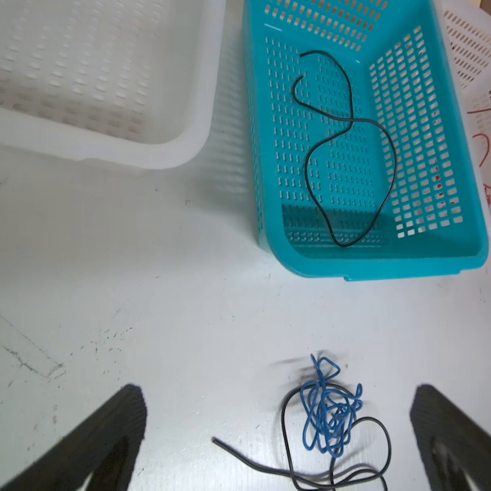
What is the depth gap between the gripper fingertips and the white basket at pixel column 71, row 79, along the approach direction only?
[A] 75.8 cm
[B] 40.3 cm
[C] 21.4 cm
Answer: C
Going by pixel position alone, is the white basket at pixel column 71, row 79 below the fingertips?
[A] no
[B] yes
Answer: A
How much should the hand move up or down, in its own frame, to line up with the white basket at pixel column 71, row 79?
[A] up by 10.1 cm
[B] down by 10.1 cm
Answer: A
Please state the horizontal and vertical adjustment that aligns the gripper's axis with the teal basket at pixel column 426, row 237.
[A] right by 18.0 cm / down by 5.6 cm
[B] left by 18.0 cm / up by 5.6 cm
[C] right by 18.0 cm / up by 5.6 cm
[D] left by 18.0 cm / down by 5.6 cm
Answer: A
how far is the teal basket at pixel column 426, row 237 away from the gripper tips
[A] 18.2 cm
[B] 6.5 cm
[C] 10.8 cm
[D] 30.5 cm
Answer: D
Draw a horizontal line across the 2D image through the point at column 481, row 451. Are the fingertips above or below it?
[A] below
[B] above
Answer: B
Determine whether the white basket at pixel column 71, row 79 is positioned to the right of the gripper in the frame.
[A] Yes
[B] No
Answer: B
